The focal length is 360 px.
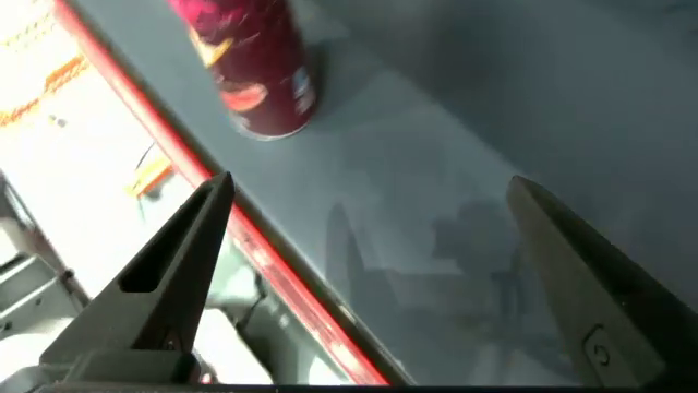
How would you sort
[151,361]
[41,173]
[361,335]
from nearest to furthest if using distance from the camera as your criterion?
[151,361], [361,335], [41,173]

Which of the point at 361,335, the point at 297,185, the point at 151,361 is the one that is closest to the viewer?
the point at 151,361

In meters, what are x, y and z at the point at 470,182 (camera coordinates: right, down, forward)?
(0.082, -0.008, 0.238)

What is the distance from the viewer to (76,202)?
1.494 ft

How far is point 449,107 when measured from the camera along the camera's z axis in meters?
0.26

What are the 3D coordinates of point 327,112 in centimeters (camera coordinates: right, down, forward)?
(-1.4, -6.0, 26.1)

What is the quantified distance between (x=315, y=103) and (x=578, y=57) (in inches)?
7.80

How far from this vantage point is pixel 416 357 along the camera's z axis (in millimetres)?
203

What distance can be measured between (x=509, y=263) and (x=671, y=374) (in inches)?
6.42

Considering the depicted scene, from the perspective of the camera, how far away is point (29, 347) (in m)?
0.34

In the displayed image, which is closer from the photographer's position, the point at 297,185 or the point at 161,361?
the point at 161,361

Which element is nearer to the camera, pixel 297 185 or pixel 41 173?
pixel 297 185

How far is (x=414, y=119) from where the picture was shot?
0.838ft

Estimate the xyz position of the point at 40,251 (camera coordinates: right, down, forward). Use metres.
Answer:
(-0.345, 0.063, 0.397)

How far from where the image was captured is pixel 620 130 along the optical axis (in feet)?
0.80

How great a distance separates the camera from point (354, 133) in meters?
0.25

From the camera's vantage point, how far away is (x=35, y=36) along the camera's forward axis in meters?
0.55

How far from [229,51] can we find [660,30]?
0.31m

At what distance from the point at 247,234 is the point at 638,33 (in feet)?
1.06

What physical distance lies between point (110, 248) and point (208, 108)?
0.28 m

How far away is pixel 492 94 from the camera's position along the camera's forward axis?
0.26 metres

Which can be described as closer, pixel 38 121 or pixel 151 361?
pixel 151 361

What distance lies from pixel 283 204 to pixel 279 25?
11.0 centimetres
